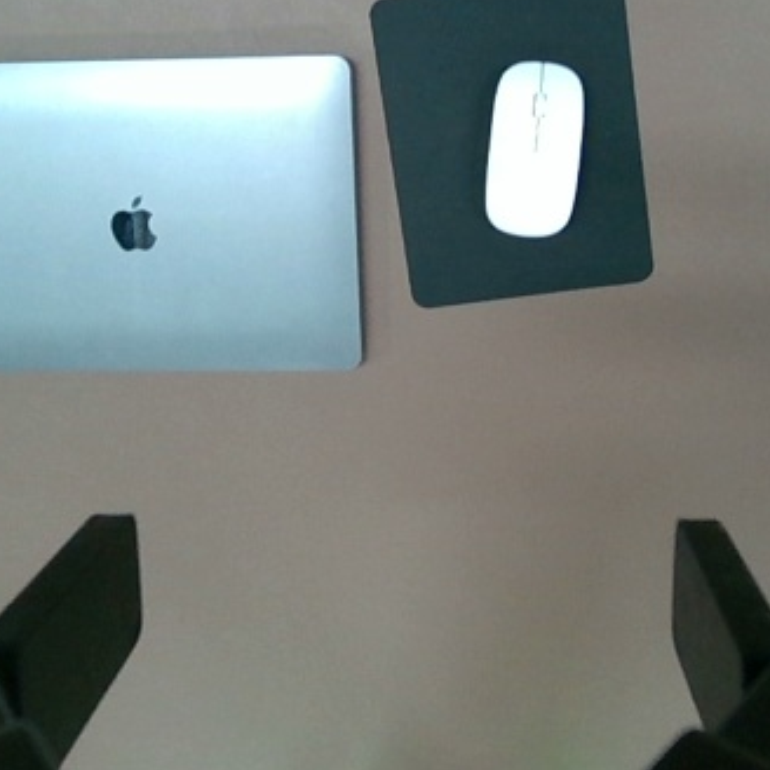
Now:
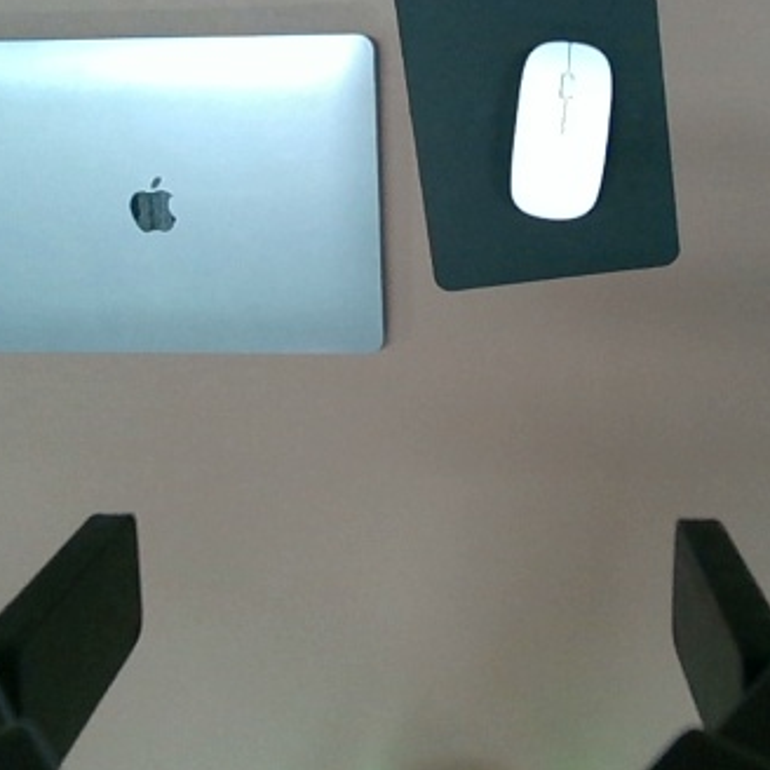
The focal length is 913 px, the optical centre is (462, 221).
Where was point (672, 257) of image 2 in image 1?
[646, 273]
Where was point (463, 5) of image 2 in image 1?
[438, 27]
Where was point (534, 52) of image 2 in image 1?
[507, 73]
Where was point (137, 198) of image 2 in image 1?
[118, 217]
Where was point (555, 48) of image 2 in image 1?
[527, 68]
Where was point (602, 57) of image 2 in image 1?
[573, 77]
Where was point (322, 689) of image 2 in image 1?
[303, 708]
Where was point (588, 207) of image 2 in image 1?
[562, 225]
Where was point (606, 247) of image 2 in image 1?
[581, 264]
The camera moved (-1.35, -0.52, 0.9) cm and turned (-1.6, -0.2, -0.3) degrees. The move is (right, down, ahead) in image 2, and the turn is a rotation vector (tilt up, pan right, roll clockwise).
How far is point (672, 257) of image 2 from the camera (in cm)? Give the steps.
Same point in image 1: (646, 273)
Lens distortion: small
With the camera's turn undone = (646, 273) rotated by (1.6, 0.2, 0.3) degrees = (649, 248)
Disparity in x = 649 - 672 = -23 px
Pixels from centre = 649 - 462 = 187 px
Depth = (focal length · move right - pixels from centre · move ahead) / disparity = (913 · (-1.35) - 187 · 0.9) / (-23) = (-1232.55 - 168.3) / (-23) = -1400.85 / (-23) = 60.9 cm
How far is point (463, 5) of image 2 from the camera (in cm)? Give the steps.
Same point in image 1: (438, 27)
Lens distortion: small
With the camera's turn undone = (438, 27) rotated by (1.6, 0.2, 0.3) degrees = (442, 0)
Disparity in x = 442 - 463 = -21 px
Pixels from centre = 442 - 462 = -20 px
Depth = (focal length · move right - pixels from centre · move ahead) / disparity = (913 · (-1.35) - (-20) · 0.9) / (-21) = (-1232.55 - (-18)) / (-21) = -1214.55 / (-21) = 57.8 cm
